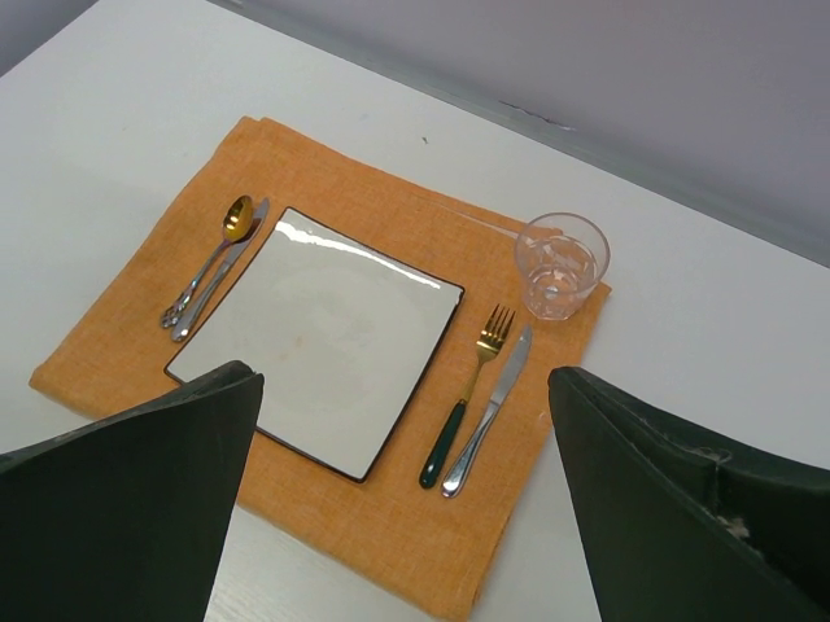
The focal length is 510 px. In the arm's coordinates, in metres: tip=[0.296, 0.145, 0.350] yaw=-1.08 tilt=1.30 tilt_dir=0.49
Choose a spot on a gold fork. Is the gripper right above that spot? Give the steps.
Gold fork: pixel (490, 340)
Spot straight below the gripper: (397, 485)
Error right in the image ≈ 0.091 m
Error up in the image ≈ 0.141 m
Image right, in the arm's axes = (cos(yaw), sin(yaw)) = (cos(-1.08), sin(-1.08)) = (0.471, -0.882)
Image up, in the arm's axes = (-sin(yaw), cos(yaw)) = (0.882, 0.471)
Move = error right × image right + error up × image up = 0.091 × (0.471, -0.882) + 0.141 × (0.882, 0.471) = (0.167, -0.014) m
Goal = tip + move = (0.296, 0.145) + (0.167, -0.014) = (0.463, 0.131) m
Distance to move = √(0.167² + (-0.014)²) = 0.168 m
Lined up (within 0.02 m)? 0.168 ≥ 0.02, so no
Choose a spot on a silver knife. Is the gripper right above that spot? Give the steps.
Silver knife: pixel (457, 476)
Spot straight below the gripper: (397, 485)
Error right in the image ≈ 0.053 m
Error up in the image ≈ 0.009 m
Image right, in the arm's axes = (cos(yaw), sin(yaw)) = (cos(-1.08), sin(-1.08)) = (0.471, -0.882)
Image up, in the arm's axes = (-sin(yaw), cos(yaw)) = (0.882, 0.471)
Move = error right × image right + error up × image up = 0.053 × (0.471, -0.882) + 0.009 × (0.882, 0.471) = (0.033, -0.043) m
Goal = tip + move = (0.296, 0.145) + (0.033, -0.043) = (0.329, 0.102) m
Distance to move = √(0.033² + (-0.043)²) = 0.054 m
Lined up (within 0.02 m)? 0.054 ≥ 0.02, so no
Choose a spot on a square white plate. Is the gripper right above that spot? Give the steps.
Square white plate: pixel (341, 324)
Spot straight below the gripper: (397, 485)
Error right in the image ≈ -0.059 m
Error up in the image ≈ 0.151 m
Image right, in the arm's axes = (cos(yaw), sin(yaw)) = (cos(-1.08), sin(-1.08)) = (0.471, -0.882)
Image up, in the arm's axes = (-sin(yaw), cos(yaw)) = (0.882, 0.471)
Move = error right × image right + error up × image up = -0.059 × (0.471, -0.882) + 0.151 × (0.882, 0.471) = (0.105, 0.123) m
Goal = tip + move = (0.296, 0.145) + (0.105, 0.123) = (0.401, 0.268) m
Distance to move = √(0.105² + 0.123²) = 0.162 m
Lined up (within 0.02 m)? 0.162 ≥ 0.02, so no
